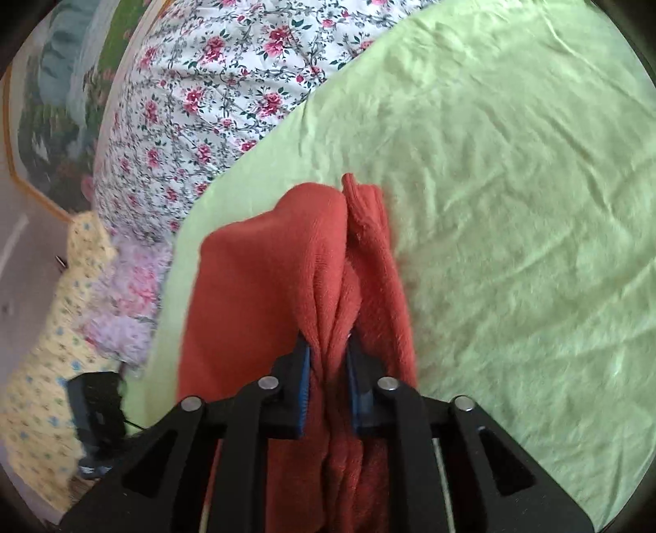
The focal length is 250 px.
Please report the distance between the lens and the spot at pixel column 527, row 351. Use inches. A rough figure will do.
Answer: 3
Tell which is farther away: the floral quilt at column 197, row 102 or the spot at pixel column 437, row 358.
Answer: floral quilt at column 197, row 102
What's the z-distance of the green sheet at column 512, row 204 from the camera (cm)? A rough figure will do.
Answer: 9
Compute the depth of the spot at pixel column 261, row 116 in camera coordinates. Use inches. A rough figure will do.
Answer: 14
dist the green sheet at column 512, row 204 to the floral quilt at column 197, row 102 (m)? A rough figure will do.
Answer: 0.45
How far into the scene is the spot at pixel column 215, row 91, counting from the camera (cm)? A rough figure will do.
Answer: 30
